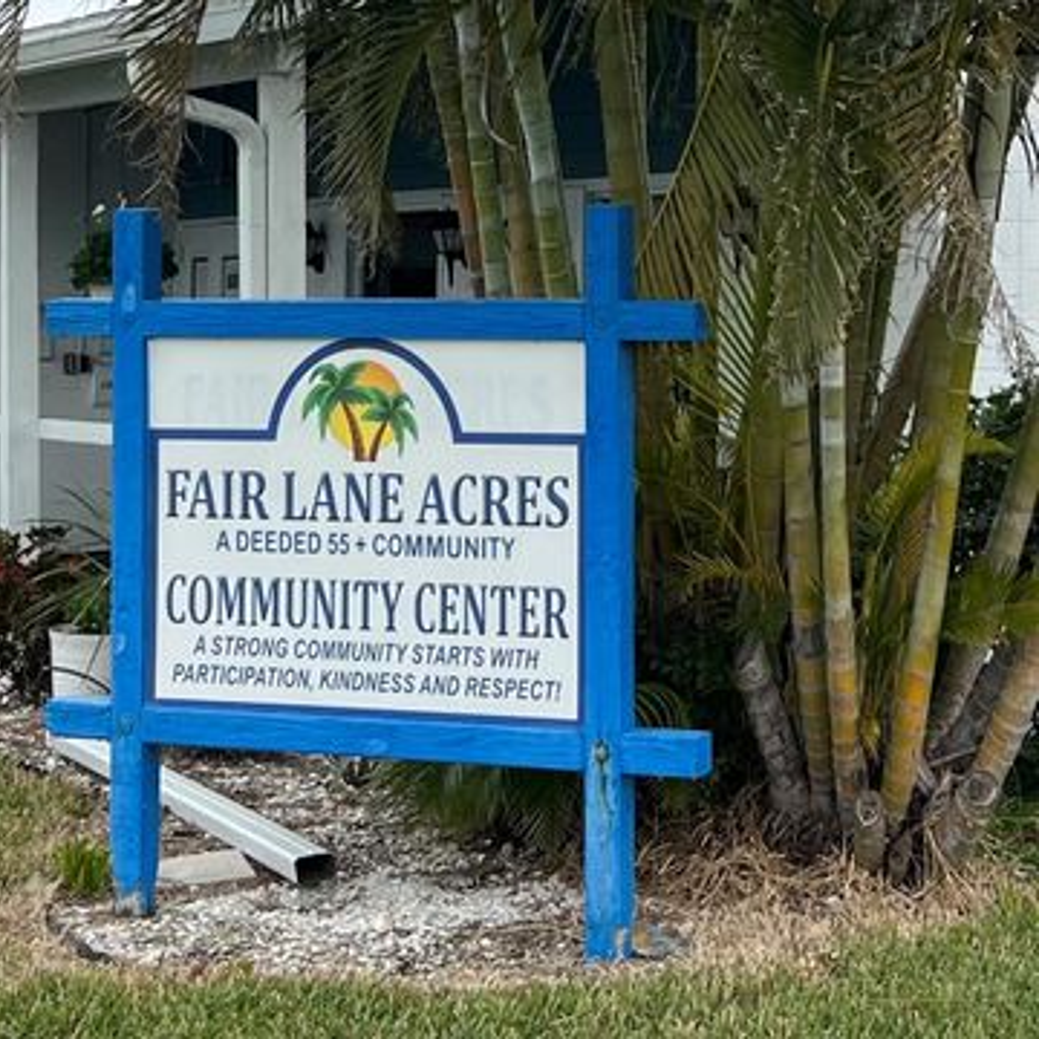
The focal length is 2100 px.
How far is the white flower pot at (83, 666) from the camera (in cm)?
907.0
